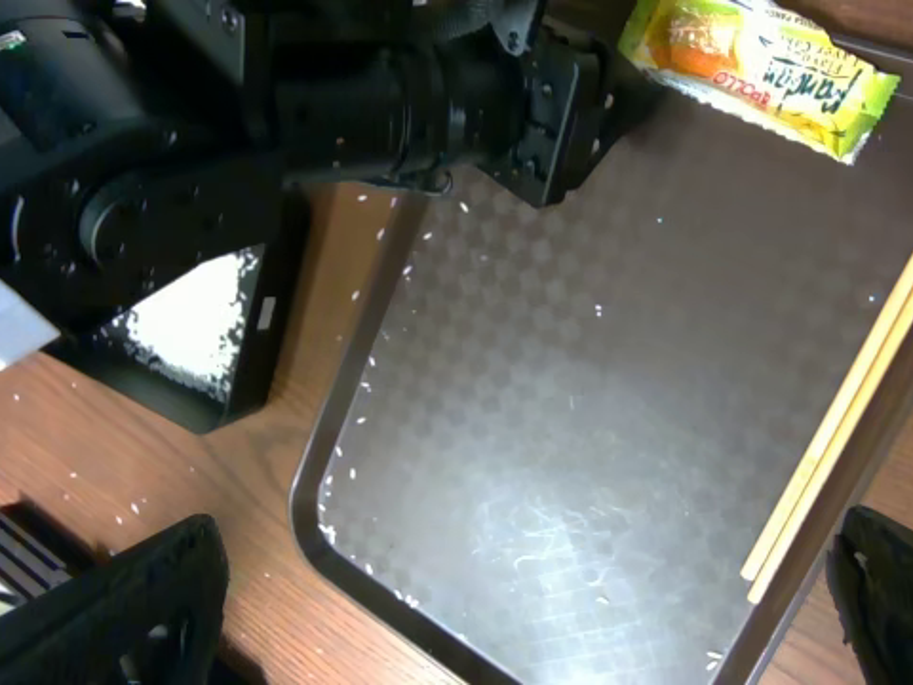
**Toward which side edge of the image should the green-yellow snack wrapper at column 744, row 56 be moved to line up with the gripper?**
left

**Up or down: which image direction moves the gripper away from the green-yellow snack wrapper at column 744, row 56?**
down

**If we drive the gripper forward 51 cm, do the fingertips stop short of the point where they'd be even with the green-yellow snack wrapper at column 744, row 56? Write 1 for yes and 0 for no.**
0

